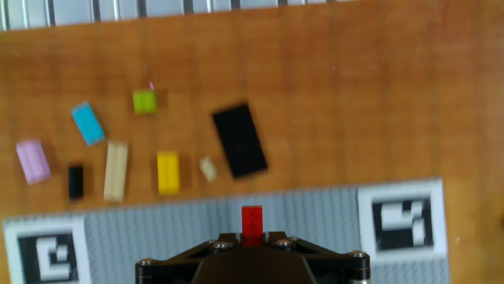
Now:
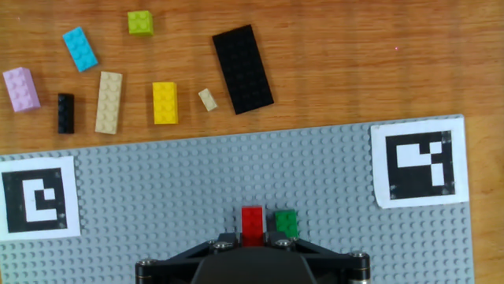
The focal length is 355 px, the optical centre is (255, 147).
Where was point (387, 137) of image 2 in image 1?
[372, 198]
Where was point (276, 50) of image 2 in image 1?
[270, 124]
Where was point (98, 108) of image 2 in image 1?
[105, 176]
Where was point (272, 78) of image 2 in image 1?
[267, 147]
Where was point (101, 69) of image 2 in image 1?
[108, 142]
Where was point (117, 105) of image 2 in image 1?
[124, 173]
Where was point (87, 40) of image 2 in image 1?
[95, 117]
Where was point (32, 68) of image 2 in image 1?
[43, 140]
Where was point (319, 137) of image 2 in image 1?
[311, 199]
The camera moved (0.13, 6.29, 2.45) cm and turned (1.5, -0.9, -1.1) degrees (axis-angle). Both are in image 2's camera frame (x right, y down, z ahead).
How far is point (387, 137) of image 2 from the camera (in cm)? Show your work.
Same point in image 1: (372, 198)
Lens distortion: small
With the camera's turn undone = (372, 198) rotated by (-1.5, 0.9, 1.1) degrees = (378, 210)
Shift in y = 210 - 137 = 73 px
Pixels from centre = 210 - 147 = 63 px
Depth = (focal length * move down - pixels from centre * move ahead) / shift = (355 * 6.29 - 63 * 2.45) / 73 = (2232.95 - 154.35) / 73 = 2078.6 / 73 = 28.5 cm
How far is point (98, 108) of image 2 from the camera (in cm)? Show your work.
Same point in image 1: (105, 176)
Lens distortion: small
With the camera's turn undone = (105, 176) rotated by (-1.5, 0.9, 1.1) degrees = (111, 182)
Shift in y = 182 - 108 = 74 px
Pixels from centre = 182 - 147 = 35 px
Depth = (focal length * move down - pixels from centre * move ahead) / shift = (355 * 6.29 - 35 * 2.45) / 74 = (2232.95 - 85.75) / 74 = 2147.2 / 74 = 29.0 cm
